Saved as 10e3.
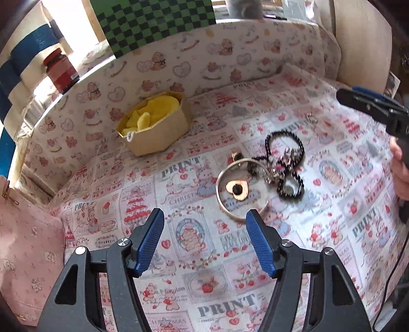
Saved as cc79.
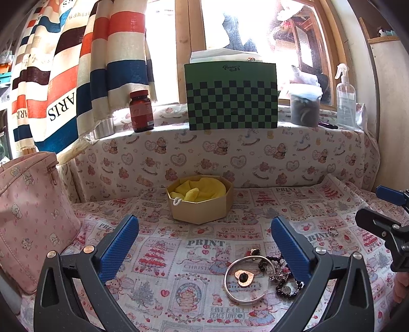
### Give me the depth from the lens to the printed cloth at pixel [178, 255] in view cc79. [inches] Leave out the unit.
7.4

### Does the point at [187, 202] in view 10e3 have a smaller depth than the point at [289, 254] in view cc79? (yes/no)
no

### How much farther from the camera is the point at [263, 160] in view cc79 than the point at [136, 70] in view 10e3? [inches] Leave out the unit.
4.5

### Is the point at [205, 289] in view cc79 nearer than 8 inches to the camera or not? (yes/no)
yes

